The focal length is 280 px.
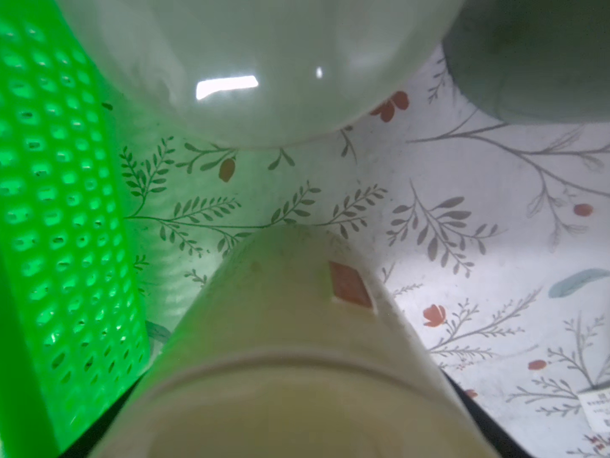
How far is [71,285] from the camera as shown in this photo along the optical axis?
105 millimetres

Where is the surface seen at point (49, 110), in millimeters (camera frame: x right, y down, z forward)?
(-91, -39, 95)

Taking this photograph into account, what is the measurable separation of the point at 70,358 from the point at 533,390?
0.737 ft

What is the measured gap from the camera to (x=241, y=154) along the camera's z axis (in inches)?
5.39

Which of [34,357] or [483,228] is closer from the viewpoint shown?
[34,357]

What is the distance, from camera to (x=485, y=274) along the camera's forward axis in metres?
0.149

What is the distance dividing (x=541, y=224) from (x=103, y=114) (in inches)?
8.54

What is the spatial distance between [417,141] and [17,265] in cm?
15.7

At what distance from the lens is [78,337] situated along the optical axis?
10.6 cm

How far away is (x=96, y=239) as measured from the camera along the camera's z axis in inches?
4.72

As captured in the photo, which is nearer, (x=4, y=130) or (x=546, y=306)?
(x=4, y=130)

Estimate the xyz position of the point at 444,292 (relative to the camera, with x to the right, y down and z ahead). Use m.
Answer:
(0.072, 0.031, 0.152)

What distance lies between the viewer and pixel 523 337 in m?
0.157

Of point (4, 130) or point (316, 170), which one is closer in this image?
point (4, 130)

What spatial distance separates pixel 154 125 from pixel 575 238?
0.211 meters

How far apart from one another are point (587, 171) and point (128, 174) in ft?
0.722

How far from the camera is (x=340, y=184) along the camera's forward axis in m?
0.139

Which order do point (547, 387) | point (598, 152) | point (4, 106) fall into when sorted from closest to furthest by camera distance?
point (4, 106)
point (598, 152)
point (547, 387)

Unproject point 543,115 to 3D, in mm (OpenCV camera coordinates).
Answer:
(105, -47, 129)

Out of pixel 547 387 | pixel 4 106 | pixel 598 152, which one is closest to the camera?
pixel 4 106

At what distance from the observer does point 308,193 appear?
0.462 ft

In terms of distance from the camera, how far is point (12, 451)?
0.258 feet

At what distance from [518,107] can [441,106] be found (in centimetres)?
3.2
